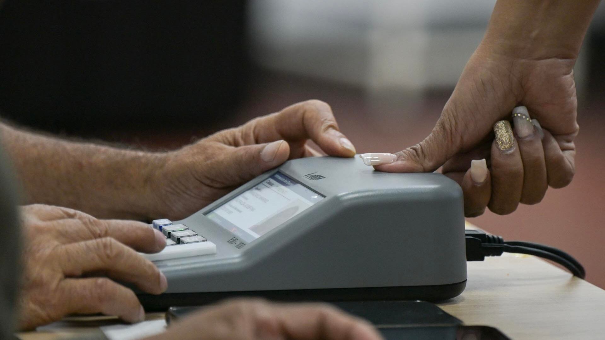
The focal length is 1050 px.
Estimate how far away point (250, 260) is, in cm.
72.8
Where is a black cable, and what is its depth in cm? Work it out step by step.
Pixel: (499, 246)
Edges: (466, 240), (582, 267)
Apparent span = √((582 - 466)² + (267 - 240)²) = 119 px
Physical span ≈ 9.5 cm
Depth = focal length × physical span / apparent span = 1050 × 9.5 / 119 = 83.8 cm
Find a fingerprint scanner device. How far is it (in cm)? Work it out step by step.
Pixel: (320, 239)
Edges: (146, 256), (463, 224)
Apparent span = √((463 - 146)² + (256 - 224)²) = 319 px
Physical span ≈ 22.6 cm
Depth = focal length × physical span / apparent span = 1050 × 22.6 / 319 = 74.4 cm
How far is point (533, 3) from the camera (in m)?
0.857
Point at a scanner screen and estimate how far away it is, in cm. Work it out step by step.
Pixel: (264, 207)
Edges: (218, 223), (314, 191)
Apparent span = √((314 - 218)² + (223 - 191)²) = 101 px
Physical span ≈ 7.7 cm
Depth = focal length × physical span / apparent span = 1050 × 7.7 / 101 = 80.0 cm
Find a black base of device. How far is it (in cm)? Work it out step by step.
Pixel: (309, 294)
Edges: (140, 299), (464, 287)
Apparent span = √((464 - 140)² + (299 - 287)²) = 324 px
Physical span ≈ 23.0 cm
Depth = focal length × physical span / apparent span = 1050 × 23.0 / 324 = 74.5 cm
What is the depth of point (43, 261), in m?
0.677
